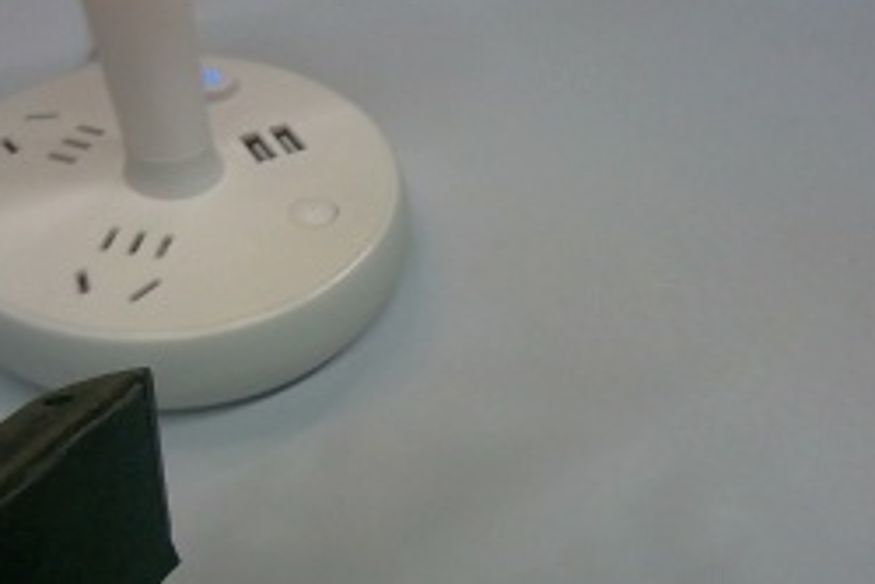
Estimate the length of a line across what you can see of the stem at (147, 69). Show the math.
Real size ~ 2.0 cm
Edge pixels: (107, 78), (199, 60)
Apparent size = sqrt((199 - 107)**2 + (78 - 60)**2) = 94 px
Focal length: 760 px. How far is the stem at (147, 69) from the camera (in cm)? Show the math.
Distance = focal length * real size / apparent size = 760 * 2.0 / 94 = 16.2 cm
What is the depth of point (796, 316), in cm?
23.2
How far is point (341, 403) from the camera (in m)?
0.191
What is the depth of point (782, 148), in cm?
29.0
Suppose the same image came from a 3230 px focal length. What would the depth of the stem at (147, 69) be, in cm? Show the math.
Distance = focal length * real size / apparent size = 3230 * 2.0 / 94 = 68.7 cm
